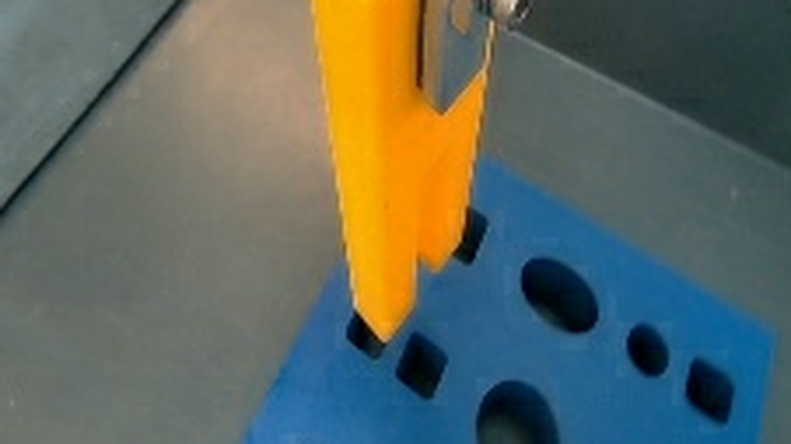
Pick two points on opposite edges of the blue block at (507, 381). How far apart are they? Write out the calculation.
True size ~ 26.1 cm
Opposite edges: (278, 381), (764, 381)
Apparent size = 764 - 278 = 486 px
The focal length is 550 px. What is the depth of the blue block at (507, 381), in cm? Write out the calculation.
Distance from the camera = focal length * true size / apparent size = 550 * 26.1 / 486 = 29.5 cm
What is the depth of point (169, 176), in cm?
41.7
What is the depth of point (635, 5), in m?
0.408
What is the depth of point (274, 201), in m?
0.405
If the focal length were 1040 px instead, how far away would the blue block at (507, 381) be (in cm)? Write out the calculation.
Distance from the camera = focal length * true size / apparent size = 1040 * 26.1 / 486 = 55.9 cm
